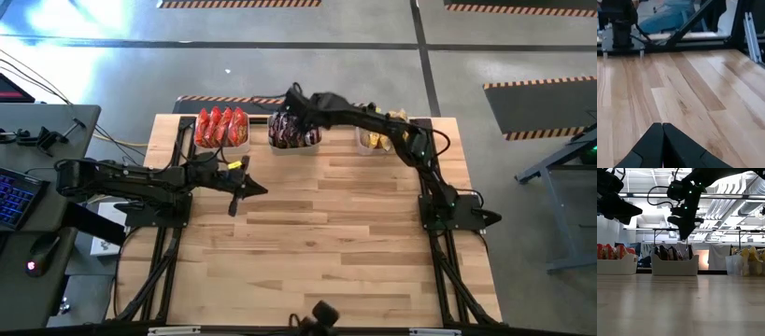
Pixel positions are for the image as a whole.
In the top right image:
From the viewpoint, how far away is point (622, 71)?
1.784 ft

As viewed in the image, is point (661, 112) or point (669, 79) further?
point (669, 79)

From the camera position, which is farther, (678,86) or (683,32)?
(683,32)

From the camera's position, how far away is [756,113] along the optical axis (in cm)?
43.5

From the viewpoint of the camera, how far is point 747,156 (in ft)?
1.101

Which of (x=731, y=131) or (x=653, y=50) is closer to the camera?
(x=731, y=131)

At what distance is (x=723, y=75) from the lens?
0.569 m

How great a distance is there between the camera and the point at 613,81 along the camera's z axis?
498mm

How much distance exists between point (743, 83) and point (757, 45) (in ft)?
0.619

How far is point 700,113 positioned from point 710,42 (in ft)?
1.201

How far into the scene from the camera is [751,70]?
24.07 inches

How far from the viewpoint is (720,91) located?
0.497 meters

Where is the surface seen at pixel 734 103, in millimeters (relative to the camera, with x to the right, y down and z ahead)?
(105, 39, 461)

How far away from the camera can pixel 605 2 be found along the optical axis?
1.758 feet

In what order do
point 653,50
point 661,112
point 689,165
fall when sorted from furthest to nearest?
point 653,50, point 661,112, point 689,165

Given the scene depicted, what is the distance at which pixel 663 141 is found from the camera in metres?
0.082

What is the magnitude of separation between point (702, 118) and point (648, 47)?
0.332 meters

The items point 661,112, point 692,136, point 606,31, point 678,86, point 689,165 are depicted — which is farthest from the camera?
point 606,31

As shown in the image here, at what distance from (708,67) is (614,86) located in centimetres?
26.1

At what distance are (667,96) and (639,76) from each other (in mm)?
107

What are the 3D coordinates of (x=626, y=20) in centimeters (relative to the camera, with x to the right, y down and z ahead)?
(-14.8, -17.1, 57.9)

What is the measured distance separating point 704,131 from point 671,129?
28.8 cm

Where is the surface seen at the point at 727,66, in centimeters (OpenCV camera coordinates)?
(12.3, -4.7, 62.2)
